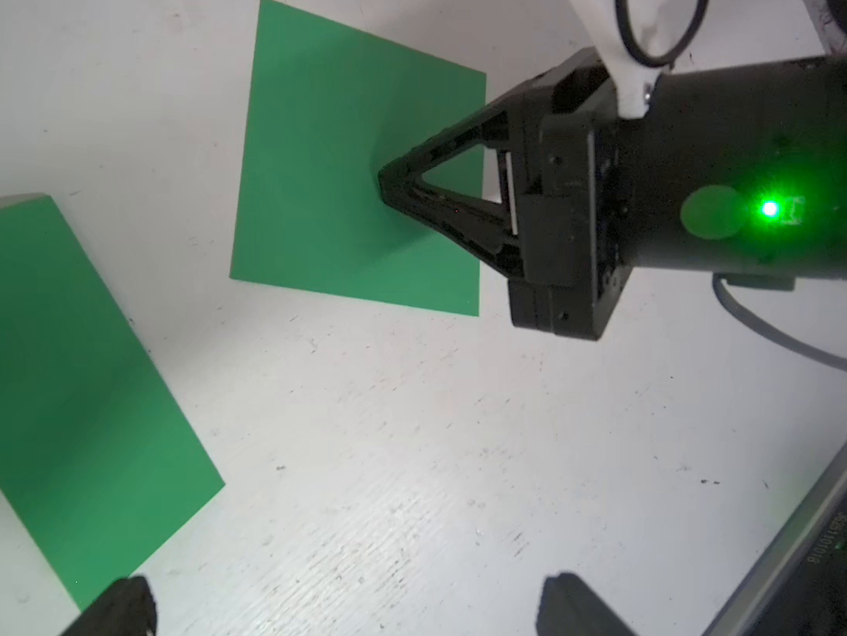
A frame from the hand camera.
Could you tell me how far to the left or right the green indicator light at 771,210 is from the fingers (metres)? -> 0.111m right
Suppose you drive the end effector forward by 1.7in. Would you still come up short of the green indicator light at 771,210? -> yes
